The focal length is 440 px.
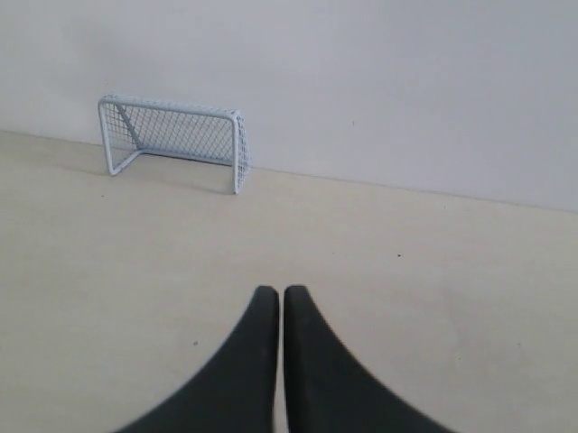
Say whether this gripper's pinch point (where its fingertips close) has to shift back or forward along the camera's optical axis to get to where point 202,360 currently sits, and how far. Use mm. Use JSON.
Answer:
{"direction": "forward", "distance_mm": 289}

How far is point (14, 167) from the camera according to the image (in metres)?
0.680

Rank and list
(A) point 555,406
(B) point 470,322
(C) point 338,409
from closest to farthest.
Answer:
(C) point 338,409 < (A) point 555,406 < (B) point 470,322

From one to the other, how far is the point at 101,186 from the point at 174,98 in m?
0.169

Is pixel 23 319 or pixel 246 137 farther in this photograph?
pixel 246 137

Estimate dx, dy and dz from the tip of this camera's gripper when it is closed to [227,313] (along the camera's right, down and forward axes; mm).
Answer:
(-61, 87, 338)

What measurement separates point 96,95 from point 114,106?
79 mm

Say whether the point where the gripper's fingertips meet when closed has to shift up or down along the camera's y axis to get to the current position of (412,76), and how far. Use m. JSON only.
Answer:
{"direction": "up", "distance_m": 0.193}

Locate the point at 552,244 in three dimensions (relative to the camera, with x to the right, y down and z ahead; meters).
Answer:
(0.351, 0.061, 0.596)

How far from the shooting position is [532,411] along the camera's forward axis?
38.4 centimetres

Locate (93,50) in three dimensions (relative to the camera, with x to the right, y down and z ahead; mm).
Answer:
(-285, -216, 660)

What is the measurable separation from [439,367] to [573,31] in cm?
41.7

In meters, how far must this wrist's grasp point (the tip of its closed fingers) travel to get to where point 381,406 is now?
0.056

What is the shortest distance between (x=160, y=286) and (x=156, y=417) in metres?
0.446

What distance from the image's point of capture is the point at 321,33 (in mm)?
582

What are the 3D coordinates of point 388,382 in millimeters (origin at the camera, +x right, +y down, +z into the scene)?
(91, 165, 401)

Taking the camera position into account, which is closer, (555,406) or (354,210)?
(555,406)

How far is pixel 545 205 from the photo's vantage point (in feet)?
2.177

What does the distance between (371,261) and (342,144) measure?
0.203 meters

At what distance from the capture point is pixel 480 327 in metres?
0.464

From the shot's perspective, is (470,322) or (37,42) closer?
(470,322)

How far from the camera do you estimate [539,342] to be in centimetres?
45.1

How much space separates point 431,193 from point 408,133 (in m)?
0.110

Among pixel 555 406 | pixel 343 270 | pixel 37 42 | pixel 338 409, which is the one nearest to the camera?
pixel 338 409

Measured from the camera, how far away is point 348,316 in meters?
0.464

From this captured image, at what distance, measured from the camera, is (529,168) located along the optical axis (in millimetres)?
634

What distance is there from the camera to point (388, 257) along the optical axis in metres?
0.551
